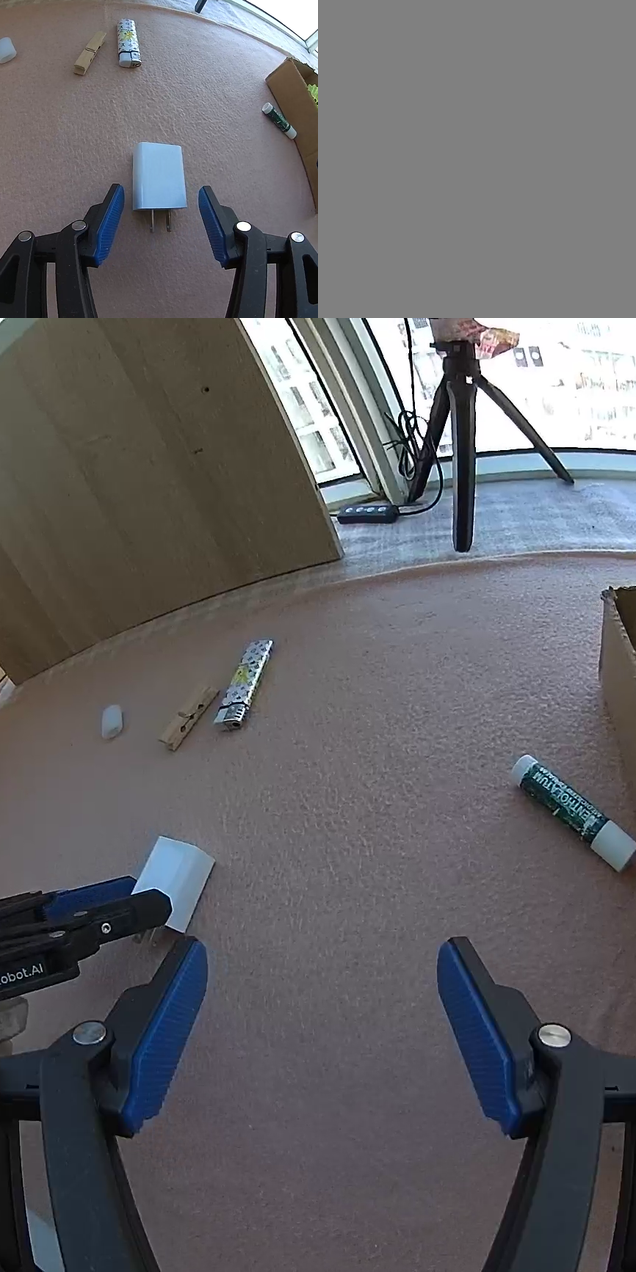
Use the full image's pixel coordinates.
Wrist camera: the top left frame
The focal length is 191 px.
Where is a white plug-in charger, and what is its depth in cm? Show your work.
Position in the image: (159, 178)
Endpoints: (132, 187), (185, 186)
Span in the image = √((185 - 132)² + (187 - 186)²) = 53 px
Real span ≈ 3.7 cm
Depth = focal length × real span / span in the image = 191 × 3.7 / 53 = 13.3 cm
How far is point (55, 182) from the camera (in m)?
0.119
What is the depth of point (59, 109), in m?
0.141
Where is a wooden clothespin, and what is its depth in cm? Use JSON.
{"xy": [89, 52], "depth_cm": 16.1}
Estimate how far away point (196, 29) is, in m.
0.273
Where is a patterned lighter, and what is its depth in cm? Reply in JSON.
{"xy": [128, 43], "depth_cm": 18.6}
